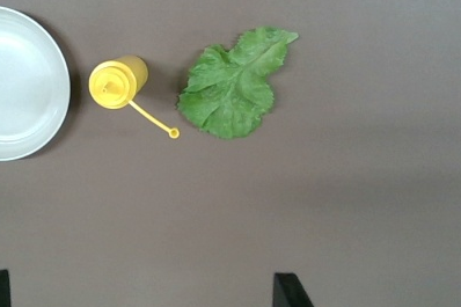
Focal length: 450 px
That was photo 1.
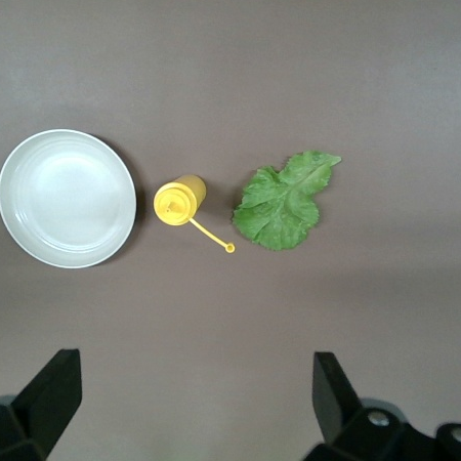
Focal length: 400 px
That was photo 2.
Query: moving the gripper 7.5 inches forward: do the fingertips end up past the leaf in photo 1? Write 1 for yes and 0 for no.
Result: 0
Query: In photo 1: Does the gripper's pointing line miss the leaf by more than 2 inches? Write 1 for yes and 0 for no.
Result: 1
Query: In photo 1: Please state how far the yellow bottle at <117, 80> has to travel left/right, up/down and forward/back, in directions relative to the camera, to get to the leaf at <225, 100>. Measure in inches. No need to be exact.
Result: 5 inches to the right; 1 inch down; 6 inches forward
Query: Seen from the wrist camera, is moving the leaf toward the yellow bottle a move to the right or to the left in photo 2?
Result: Left
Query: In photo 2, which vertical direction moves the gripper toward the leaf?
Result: Up
